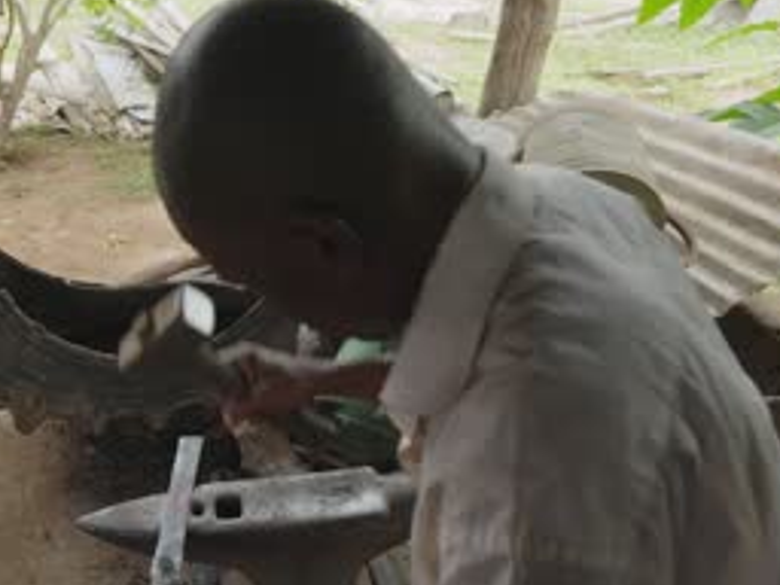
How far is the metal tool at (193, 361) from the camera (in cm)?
86.5
